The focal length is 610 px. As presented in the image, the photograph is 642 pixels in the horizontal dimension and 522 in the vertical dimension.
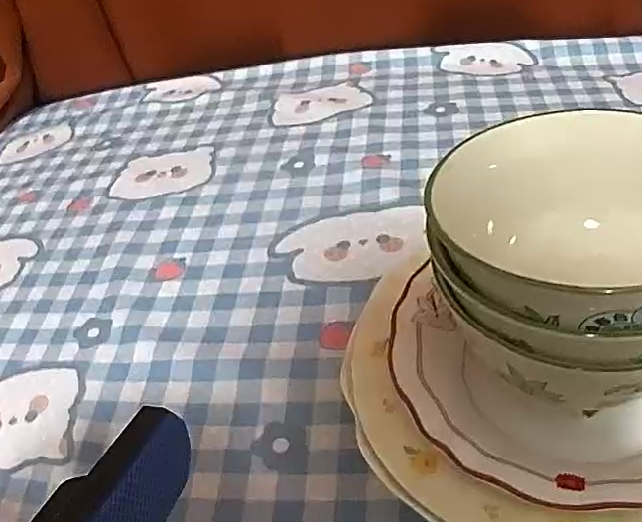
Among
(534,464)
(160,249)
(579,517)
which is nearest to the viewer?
(579,517)

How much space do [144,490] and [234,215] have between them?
37.2 centimetres

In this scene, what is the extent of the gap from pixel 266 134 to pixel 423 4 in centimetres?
23.3

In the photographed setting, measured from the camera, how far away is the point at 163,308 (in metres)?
0.393

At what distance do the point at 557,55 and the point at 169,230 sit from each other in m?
0.433

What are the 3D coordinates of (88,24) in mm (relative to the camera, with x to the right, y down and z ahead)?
(-283, -269, 645)

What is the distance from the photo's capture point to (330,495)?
0.891ft

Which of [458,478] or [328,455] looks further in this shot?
[328,455]

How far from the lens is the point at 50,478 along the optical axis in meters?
0.302

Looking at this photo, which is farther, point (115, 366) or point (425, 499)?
point (115, 366)

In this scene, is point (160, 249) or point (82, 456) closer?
point (82, 456)

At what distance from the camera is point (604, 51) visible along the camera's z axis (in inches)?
22.72

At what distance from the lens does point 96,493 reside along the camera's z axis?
0.283 feet

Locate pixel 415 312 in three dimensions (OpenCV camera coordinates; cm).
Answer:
(4.4, 2.4, 28.2)

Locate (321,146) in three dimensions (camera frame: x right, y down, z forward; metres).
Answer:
(-0.001, -0.097, 0.517)

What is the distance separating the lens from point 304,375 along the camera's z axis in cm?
32.9

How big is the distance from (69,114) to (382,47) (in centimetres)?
38.4

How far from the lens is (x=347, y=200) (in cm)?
44.7

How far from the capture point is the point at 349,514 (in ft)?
0.859

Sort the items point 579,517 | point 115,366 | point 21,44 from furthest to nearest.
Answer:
1. point 21,44
2. point 115,366
3. point 579,517

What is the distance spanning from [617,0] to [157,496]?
26.19 inches

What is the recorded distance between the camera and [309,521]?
262mm

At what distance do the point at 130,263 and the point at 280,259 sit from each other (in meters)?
0.116
